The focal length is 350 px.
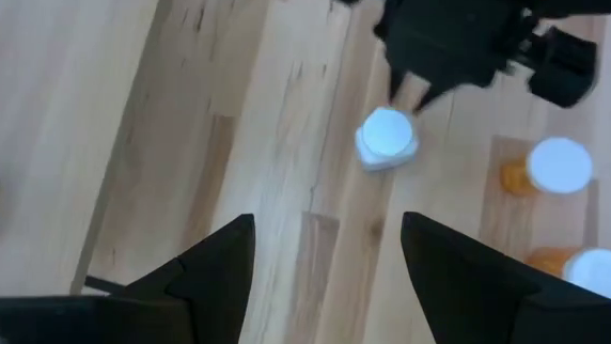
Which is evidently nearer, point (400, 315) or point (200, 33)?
point (400, 315)

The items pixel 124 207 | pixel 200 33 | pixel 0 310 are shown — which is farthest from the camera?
pixel 200 33

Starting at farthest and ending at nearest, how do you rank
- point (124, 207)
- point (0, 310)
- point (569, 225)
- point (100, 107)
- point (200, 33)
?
1. point (200, 33)
2. point (124, 207)
3. point (569, 225)
4. point (100, 107)
5. point (0, 310)

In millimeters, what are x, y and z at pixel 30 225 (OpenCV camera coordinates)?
(-189, 37, 230)

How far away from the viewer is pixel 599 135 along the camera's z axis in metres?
0.340

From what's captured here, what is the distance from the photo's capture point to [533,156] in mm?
280

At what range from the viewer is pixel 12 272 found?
8.88 inches

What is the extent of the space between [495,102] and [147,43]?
32.8 centimetres

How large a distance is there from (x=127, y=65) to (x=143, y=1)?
0.051 metres

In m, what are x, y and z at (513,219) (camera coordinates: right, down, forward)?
(0.199, 0.046, 0.335)

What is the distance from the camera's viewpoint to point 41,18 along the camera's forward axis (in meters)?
0.259

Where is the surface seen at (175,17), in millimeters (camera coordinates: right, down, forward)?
(-160, -190, 419)

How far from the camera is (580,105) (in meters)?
0.347

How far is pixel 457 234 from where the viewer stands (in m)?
0.089

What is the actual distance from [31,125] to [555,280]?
1.013ft

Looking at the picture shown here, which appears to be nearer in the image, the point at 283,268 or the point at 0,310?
the point at 0,310

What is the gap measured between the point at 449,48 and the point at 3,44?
32.1cm

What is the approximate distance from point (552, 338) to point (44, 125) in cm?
30.1

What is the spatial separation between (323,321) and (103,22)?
0.319 metres

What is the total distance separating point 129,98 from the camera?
0.240 m

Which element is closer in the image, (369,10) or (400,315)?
(400,315)

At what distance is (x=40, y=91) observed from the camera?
0.813 ft

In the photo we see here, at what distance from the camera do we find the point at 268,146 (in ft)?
1.233
